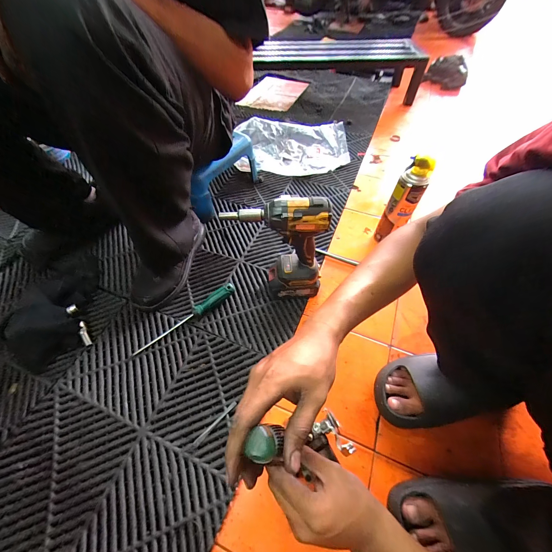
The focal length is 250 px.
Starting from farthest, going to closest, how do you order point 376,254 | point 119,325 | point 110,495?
point 119,325, point 110,495, point 376,254

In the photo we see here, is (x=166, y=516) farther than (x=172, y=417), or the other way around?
(x=172, y=417)

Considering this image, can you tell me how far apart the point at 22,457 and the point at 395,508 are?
1.998 ft

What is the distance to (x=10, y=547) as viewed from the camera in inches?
14.26

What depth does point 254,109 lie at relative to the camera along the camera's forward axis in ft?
4.031

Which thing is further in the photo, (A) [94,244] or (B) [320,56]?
(B) [320,56]

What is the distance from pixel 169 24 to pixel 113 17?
0.471 ft

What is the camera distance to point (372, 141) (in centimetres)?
103.8

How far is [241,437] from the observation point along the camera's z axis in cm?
20.3

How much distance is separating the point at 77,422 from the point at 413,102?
5.798ft

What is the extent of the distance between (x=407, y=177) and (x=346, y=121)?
717 millimetres

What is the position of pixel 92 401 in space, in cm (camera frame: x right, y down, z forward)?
(-34.6, 23.7, 47.3)

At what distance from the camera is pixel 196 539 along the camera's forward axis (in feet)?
1.198

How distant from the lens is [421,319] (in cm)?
56.5

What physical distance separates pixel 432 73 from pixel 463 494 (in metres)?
1.810

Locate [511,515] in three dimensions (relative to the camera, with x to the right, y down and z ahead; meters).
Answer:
(0.303, 0.308, 0.322)

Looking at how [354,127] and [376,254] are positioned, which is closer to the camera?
[376,254]

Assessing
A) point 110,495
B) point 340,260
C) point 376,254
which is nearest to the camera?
point 376,254

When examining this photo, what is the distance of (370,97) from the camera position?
1.308 meters

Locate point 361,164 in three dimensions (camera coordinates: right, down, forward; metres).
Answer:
(0.311, -0.407, 0.913)

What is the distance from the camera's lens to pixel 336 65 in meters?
1.335

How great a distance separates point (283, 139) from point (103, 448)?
1.060 meters

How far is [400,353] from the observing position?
0.529 meters
